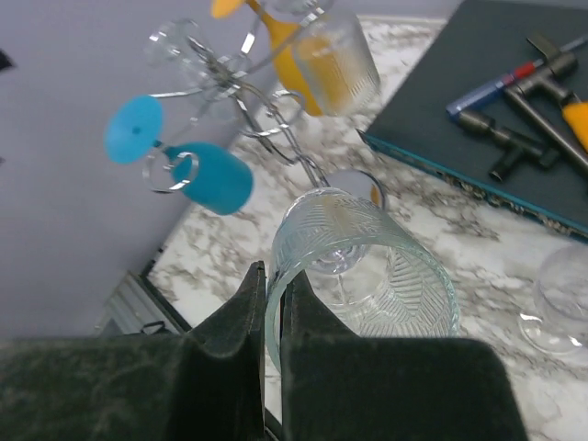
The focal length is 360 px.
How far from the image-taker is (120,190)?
28.10 inches

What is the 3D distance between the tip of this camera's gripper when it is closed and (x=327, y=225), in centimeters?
3.0

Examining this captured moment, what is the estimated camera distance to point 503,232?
471 millimetres

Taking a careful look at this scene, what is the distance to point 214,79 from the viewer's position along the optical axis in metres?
0.339

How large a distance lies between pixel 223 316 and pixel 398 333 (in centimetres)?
9.3

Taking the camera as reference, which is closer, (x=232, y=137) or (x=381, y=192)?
(x=381, y=192)

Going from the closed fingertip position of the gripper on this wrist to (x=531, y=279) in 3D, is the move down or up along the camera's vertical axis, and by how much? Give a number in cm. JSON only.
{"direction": "down", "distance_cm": 5.0}

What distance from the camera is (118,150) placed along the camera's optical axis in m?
0.354

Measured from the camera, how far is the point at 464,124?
484 mm

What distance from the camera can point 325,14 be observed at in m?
0.293

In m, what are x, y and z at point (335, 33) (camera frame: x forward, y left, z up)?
(0.300, -0.033, 0.159)

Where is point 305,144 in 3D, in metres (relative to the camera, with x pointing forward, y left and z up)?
(0.696, -0.017, 0.151)

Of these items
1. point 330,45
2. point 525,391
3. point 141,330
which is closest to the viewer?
point 525,391

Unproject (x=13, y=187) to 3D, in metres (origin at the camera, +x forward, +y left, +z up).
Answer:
(0.585, 0.466, 0.058)

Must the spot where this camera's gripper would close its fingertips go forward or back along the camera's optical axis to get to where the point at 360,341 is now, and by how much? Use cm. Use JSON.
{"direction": "back", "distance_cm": 11.5}

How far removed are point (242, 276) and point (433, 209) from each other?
342mm

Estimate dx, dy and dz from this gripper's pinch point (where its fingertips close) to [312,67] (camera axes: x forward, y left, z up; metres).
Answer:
(0.175, -0.020, 0.160)

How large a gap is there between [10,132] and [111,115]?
0.154 meters

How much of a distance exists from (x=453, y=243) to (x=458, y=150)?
0.427ft

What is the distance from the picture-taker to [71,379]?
0.105ft

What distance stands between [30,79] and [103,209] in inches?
9.95

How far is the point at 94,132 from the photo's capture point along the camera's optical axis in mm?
636

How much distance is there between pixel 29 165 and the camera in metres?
0.589

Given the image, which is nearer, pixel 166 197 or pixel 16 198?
pixel 16 198

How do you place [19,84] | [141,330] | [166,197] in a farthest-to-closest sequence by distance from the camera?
[166,197] > [141,330] > [19,84]

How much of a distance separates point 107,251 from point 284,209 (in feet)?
1.282

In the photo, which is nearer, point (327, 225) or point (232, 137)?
point (327, 225)
